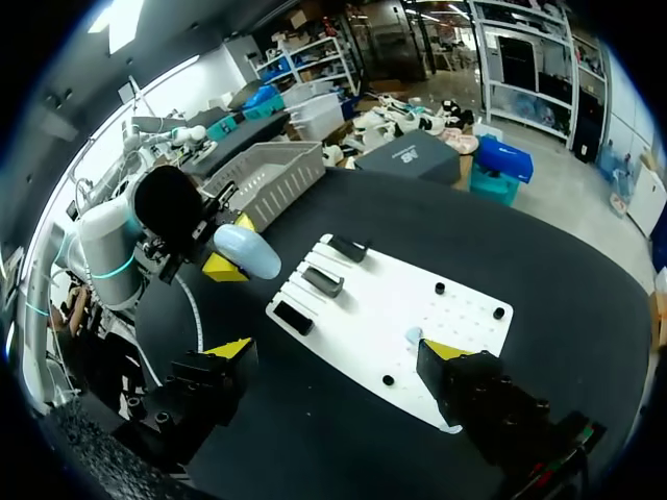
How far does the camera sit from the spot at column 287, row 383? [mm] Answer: It's 242 millimetres away.
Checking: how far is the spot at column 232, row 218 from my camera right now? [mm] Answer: I'd estimate 188 millimetres.
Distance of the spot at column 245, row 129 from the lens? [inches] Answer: 52.4 inches.
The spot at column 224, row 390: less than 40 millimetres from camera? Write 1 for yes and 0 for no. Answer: 0
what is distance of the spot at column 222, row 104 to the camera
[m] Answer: About 3.031 metres from the camera.
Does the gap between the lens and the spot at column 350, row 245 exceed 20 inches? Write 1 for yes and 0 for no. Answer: 0
